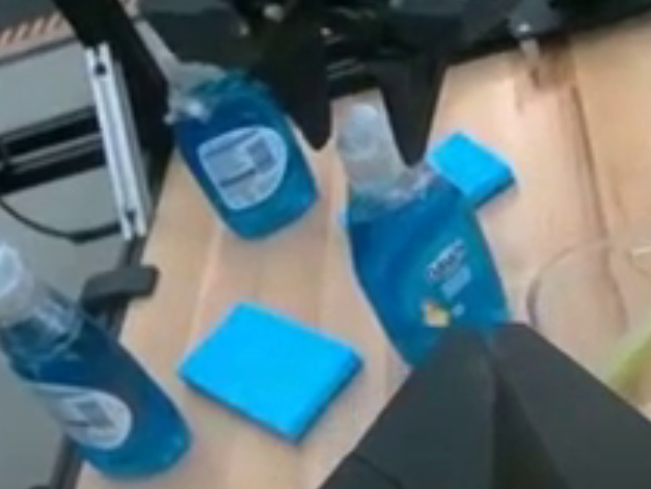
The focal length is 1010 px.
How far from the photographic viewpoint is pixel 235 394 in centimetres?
59.9

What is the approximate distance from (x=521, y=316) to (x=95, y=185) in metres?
0.427

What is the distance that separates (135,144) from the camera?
803 mm

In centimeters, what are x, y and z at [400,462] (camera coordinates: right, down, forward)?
(0.5, 1.6, 7.3)

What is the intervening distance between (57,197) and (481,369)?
0.827 meters

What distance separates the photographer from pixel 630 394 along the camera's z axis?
1.660 ft

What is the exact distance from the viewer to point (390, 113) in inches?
17.51

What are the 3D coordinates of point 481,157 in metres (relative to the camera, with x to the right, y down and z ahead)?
(0.104, -0.058, 0.664)

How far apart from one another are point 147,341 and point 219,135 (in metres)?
0.146

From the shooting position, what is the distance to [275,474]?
561 millimetres

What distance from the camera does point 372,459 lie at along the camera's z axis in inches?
2.90

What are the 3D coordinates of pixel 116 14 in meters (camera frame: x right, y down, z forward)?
(-0.158, -0.177, 0.776)

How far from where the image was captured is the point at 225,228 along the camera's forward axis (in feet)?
2.440

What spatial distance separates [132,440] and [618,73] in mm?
405

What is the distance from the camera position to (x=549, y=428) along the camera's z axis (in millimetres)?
79

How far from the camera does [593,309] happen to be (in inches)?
21.78

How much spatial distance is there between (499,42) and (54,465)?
1.432 feet

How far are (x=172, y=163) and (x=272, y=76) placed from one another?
1.254 feet
